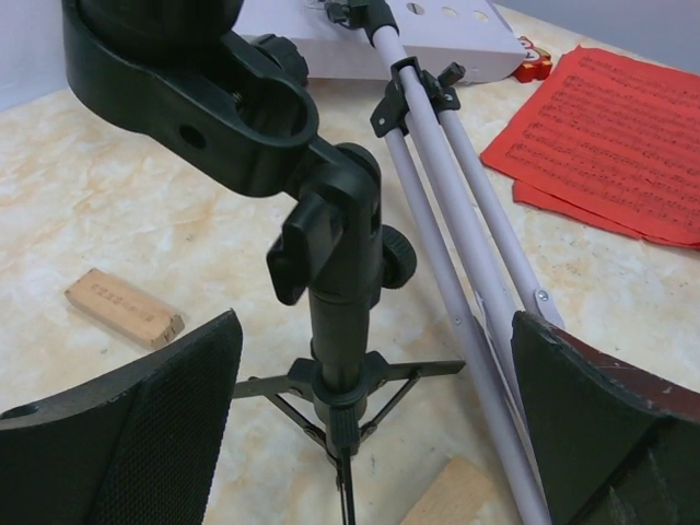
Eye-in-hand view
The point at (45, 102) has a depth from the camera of 18.6 in.
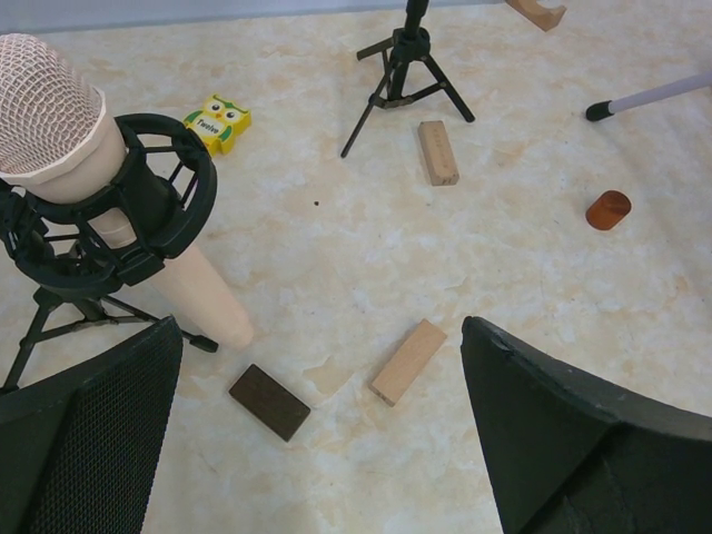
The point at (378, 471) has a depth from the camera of 14.5 in.
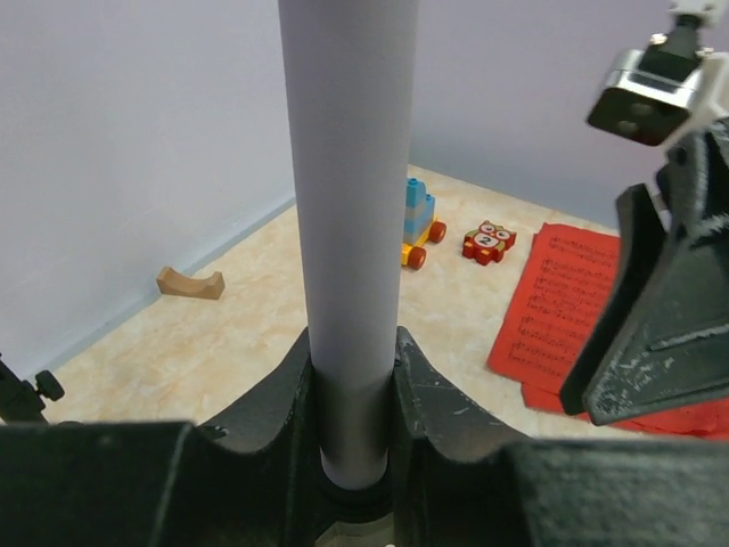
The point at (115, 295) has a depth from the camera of 23.0 in.
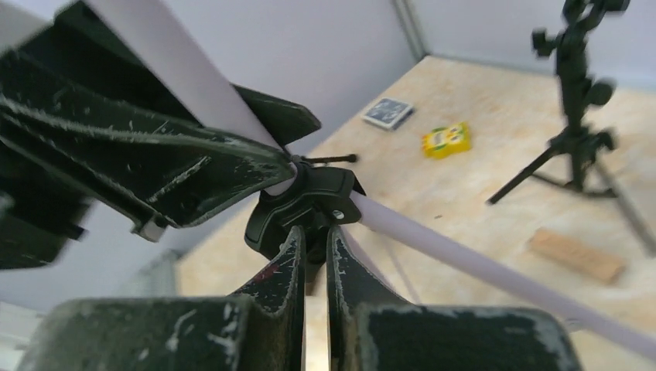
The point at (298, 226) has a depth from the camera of 6.0 in.
